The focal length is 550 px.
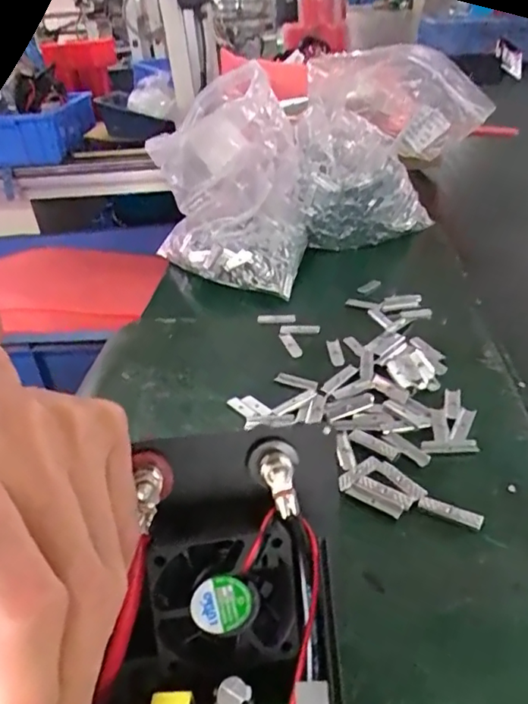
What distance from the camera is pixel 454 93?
17.29 inches

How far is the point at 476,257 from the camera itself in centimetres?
79.7

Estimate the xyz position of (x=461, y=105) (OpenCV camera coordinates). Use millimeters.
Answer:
(167, -208, 461)

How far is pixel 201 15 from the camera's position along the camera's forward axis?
0.72 meters

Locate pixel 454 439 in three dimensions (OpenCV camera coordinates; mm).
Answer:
(108, 49, 309)

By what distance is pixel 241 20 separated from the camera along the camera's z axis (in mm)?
1999

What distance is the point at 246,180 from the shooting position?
451mm

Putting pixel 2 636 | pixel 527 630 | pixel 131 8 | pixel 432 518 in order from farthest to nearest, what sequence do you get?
1. pixel 131 8
2. pixel 432 518
3. pixel 527 630
4. pixel 2 636

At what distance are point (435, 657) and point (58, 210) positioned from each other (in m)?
0.97

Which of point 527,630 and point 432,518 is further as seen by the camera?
point 432,518

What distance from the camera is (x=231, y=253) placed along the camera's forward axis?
0.48m

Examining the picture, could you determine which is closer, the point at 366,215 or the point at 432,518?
the point at 432,518

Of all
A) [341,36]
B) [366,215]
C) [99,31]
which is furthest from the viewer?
[99,31]

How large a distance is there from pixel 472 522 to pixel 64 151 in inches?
34.01

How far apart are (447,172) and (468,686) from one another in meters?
0.57

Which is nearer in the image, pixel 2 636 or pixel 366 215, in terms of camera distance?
pixel 2 636

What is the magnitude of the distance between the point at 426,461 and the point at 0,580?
0.765 ft

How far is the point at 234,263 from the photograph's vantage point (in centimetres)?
47.7

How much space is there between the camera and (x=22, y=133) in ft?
2.81

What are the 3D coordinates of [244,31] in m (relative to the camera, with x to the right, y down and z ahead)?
(-0.068, -1.130, 1.926)

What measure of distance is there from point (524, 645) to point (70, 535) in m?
0.18

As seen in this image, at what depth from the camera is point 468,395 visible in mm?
340

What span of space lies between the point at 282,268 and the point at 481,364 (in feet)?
0.61
